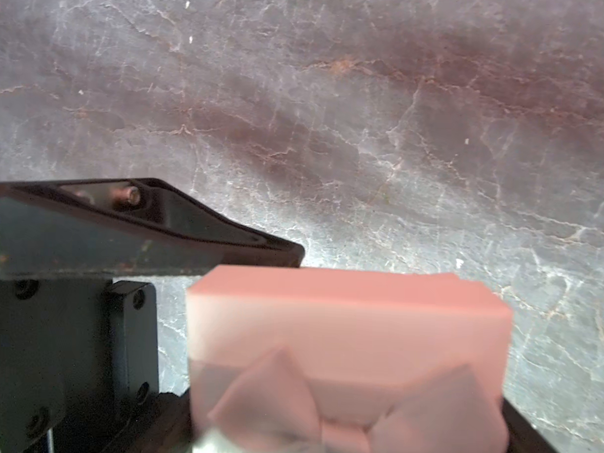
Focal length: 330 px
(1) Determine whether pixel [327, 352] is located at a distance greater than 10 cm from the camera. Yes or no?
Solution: No
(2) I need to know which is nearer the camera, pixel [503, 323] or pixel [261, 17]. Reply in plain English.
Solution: Pixel [503, 323] sits closer.
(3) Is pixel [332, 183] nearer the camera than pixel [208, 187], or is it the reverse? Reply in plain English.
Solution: It's pixel [332, 183].
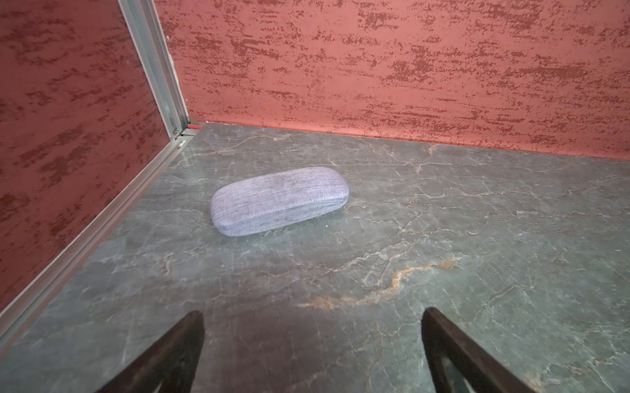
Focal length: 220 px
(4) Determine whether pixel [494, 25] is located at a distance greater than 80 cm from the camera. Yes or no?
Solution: No
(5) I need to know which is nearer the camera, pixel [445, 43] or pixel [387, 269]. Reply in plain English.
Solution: Pixel [387, 269] sits closer.
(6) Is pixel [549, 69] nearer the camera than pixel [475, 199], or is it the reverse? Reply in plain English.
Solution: It's pixel [475, 199].
